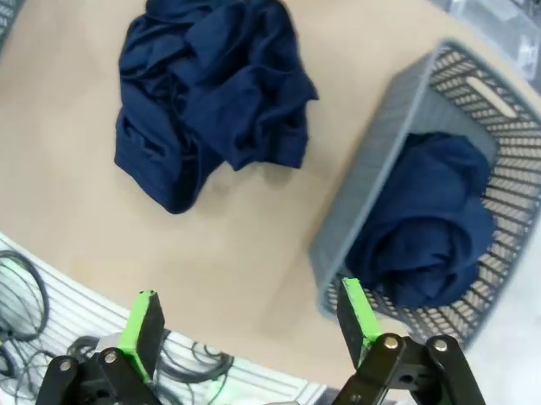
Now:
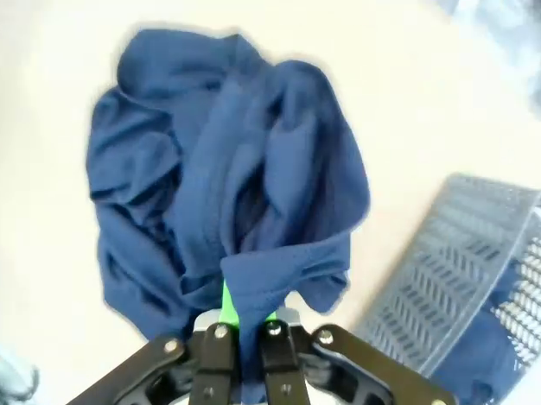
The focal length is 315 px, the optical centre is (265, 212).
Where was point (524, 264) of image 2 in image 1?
[491, 171]
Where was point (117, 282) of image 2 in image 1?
[128, 137]
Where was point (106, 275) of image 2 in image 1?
[121, 134]
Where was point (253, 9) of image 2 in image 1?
out of view
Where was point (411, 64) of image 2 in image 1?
out of view
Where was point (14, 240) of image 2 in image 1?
[51, 131]
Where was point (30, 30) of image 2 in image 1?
out of view
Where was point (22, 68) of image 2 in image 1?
[80, 10]
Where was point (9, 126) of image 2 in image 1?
[65, 47]
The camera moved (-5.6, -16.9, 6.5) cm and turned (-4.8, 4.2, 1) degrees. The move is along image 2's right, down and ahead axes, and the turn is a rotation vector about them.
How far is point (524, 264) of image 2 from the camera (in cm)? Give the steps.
In image 1: (491, 171)
Lens distortion: too large to triangulate
Depth by eye ≈ 32.3 cm
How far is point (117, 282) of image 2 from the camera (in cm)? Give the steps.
In image 1: (128, 137)
Lens distortion: too large to triangulate
Depth by eye ≈ 24.3 cm
